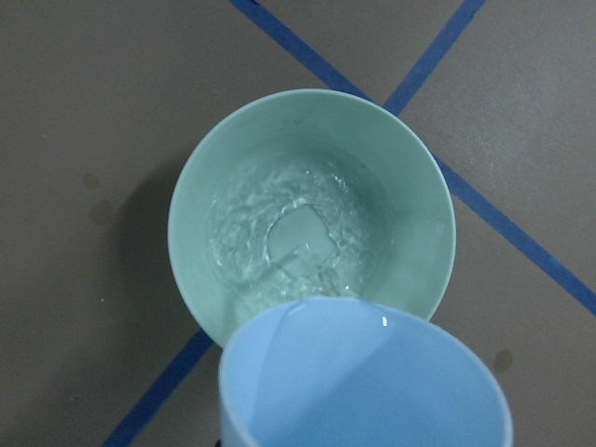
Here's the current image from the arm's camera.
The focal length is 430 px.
[INFO] farther of the spot at pixel (430,227) and the spot at pixel (244,401): spot at pixel (430,227)
[INFO] farther item, the spot at pixel (275,345) vs the spot at pixel (337,153): spot at pixel (337,153)
[INFO] the spot at pixel (518,320) distance from viewpoint (cm): 23.5
